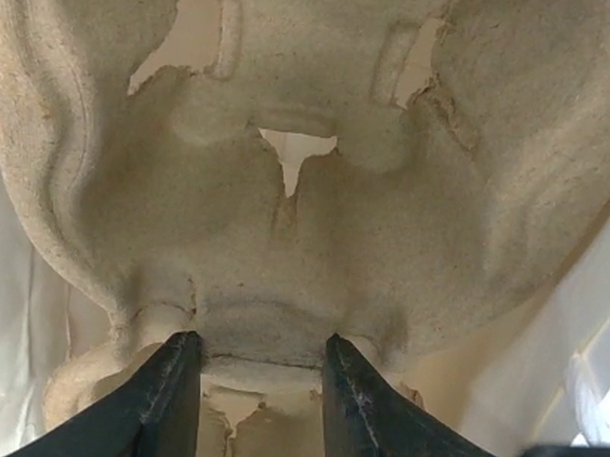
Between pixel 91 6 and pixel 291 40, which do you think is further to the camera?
pixel 291 40

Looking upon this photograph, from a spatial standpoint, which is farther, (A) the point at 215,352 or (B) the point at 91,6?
(A) the point at 215,352

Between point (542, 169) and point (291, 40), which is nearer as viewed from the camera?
point (542, 169)

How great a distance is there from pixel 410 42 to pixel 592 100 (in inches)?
1.63

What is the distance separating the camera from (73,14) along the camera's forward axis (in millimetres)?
98

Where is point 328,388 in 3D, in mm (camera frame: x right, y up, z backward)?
(4, -28, -112)

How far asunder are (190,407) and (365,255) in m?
0.052

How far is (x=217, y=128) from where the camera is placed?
14.5 cm

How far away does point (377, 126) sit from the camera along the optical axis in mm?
146

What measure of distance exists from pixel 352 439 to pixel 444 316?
0.190 ft

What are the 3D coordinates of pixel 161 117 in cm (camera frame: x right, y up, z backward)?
(-3.1, 2.3, -13.6)

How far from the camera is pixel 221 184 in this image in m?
0.145

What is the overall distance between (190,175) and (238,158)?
12 millimetres

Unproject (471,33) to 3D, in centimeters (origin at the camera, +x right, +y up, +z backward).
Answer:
(3.1, 3.6, -12.4)

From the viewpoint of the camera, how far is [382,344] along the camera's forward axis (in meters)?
0.144

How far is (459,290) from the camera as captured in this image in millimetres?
134

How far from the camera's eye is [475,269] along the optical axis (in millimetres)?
131

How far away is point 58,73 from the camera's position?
102mm

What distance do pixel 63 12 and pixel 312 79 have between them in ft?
0.194

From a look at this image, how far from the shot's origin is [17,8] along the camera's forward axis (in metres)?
0.094

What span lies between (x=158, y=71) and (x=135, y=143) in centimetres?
1.5
